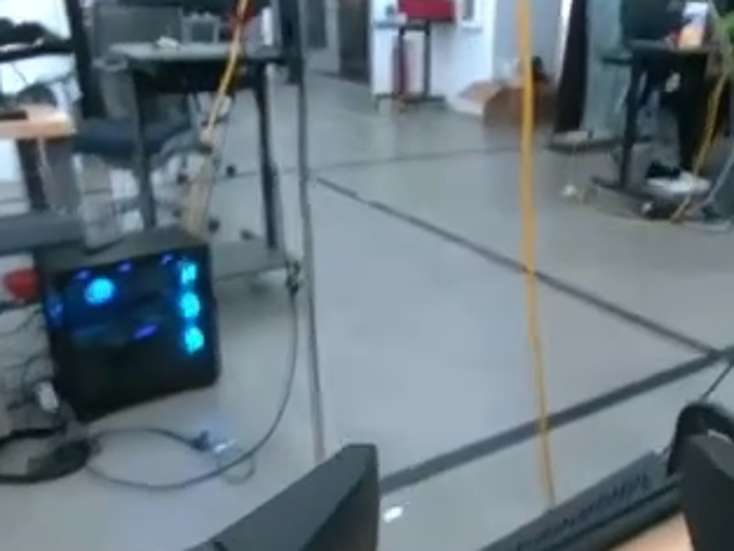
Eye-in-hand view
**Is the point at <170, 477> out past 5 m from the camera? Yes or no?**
No

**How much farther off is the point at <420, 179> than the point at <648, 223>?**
0.85 m

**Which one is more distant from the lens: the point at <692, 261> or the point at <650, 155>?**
The point at <650, 155>

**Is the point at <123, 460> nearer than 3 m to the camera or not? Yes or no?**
Yes

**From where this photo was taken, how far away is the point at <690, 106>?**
4.92 m

